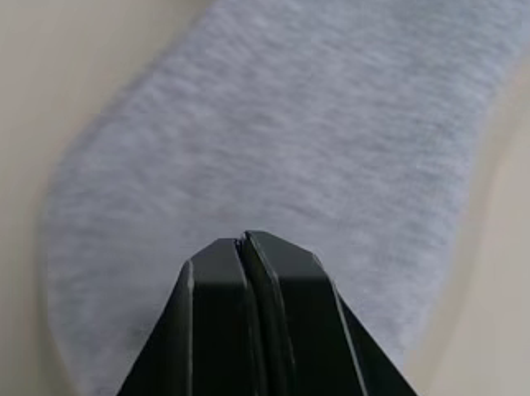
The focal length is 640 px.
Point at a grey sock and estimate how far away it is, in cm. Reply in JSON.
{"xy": [313, 117], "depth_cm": 14.0}
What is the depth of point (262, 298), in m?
0.073
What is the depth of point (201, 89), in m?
0.143
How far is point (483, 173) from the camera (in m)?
0.139
